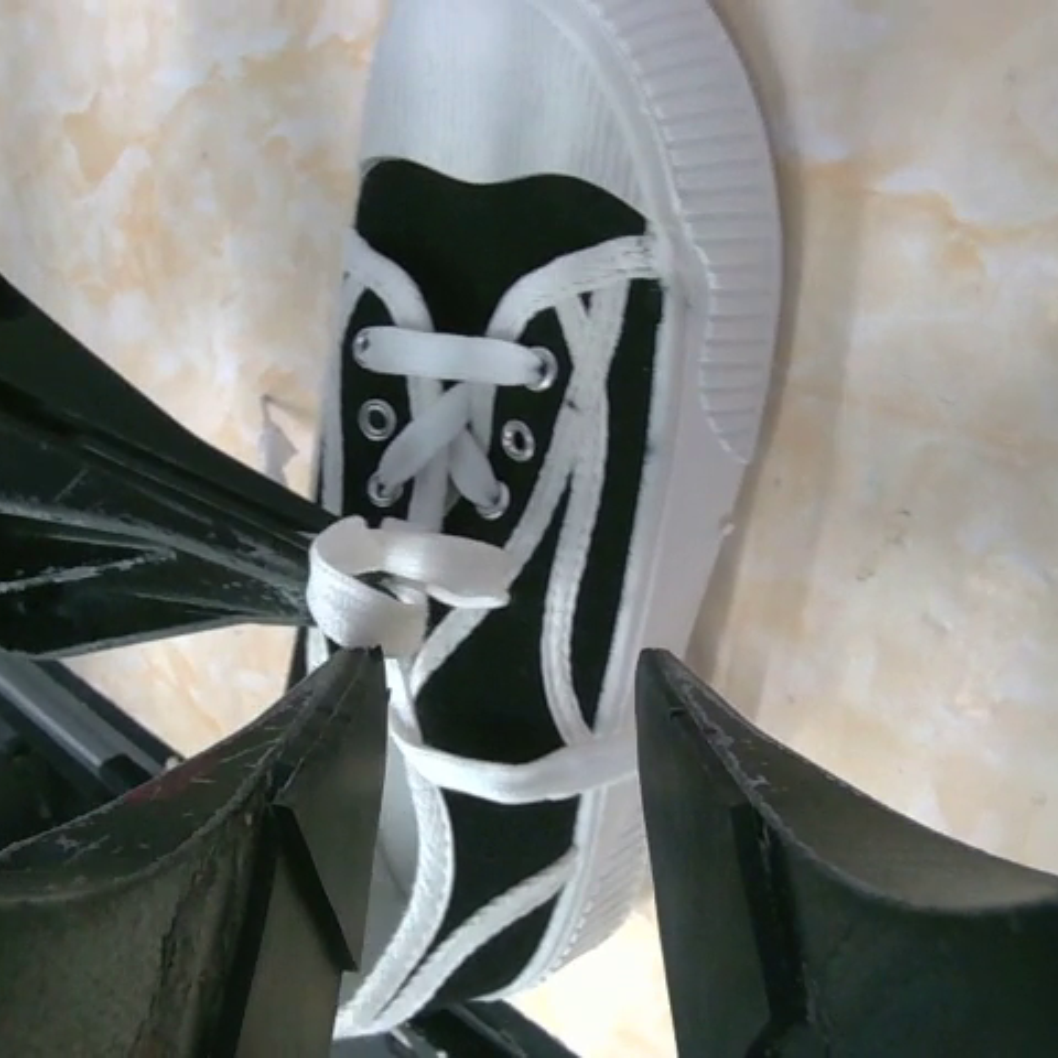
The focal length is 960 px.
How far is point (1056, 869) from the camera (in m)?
0.189
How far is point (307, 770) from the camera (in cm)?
9.7
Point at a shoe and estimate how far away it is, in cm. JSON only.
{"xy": [565, 241], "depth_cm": 18.1}
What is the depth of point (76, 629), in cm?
18.9
